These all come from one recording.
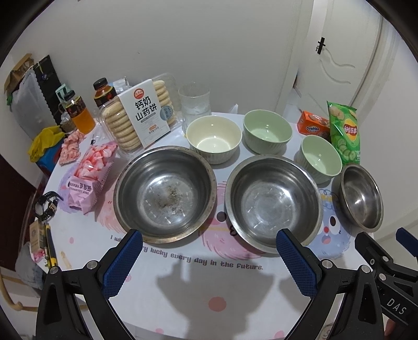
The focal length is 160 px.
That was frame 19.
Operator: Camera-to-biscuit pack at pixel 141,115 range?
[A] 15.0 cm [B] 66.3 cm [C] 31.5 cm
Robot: C
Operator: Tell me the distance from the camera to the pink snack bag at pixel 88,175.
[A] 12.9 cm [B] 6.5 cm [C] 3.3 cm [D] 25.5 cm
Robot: D
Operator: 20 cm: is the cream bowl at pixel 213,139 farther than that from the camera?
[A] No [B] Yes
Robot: B
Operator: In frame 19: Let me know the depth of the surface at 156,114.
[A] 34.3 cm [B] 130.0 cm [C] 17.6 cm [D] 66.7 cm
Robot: A
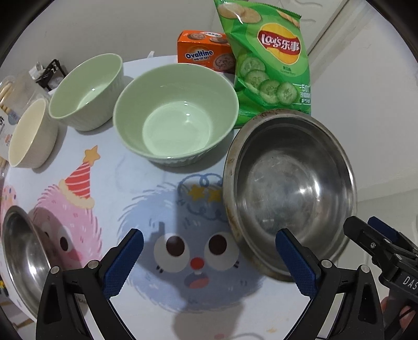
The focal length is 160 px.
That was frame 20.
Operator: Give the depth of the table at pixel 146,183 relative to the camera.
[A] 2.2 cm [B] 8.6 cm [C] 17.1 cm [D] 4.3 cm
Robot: C
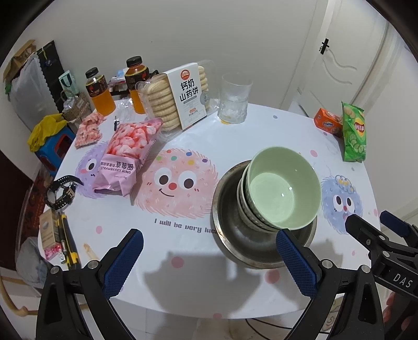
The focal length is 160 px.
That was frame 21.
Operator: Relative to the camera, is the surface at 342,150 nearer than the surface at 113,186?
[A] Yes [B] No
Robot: B
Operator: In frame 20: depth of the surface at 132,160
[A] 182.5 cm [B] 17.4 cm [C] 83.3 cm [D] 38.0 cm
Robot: B
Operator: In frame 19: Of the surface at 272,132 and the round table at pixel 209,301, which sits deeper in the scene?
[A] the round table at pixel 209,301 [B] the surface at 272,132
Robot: B
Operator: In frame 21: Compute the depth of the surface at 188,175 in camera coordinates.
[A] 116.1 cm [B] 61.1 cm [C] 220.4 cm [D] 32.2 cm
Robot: D
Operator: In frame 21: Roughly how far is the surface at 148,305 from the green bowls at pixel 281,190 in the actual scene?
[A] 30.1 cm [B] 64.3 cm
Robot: A
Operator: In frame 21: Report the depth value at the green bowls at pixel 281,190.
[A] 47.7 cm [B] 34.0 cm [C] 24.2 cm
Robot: C
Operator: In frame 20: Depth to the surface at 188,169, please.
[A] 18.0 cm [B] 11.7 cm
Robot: A
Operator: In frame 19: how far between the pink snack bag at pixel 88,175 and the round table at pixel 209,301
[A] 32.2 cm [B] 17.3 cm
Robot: A
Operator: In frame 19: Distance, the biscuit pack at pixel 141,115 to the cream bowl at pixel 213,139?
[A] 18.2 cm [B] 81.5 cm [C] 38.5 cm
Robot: A
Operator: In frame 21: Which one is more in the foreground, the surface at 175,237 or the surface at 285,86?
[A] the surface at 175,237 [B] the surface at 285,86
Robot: A
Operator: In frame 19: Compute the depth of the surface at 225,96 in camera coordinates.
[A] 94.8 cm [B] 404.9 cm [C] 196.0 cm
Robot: A
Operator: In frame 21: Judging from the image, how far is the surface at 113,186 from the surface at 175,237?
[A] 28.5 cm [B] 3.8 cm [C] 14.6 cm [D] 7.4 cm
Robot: C
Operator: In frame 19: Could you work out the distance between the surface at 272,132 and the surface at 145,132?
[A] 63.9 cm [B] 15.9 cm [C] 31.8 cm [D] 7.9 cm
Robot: C
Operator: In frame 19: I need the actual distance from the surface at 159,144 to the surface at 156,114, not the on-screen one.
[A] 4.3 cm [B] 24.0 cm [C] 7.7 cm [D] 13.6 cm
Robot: C
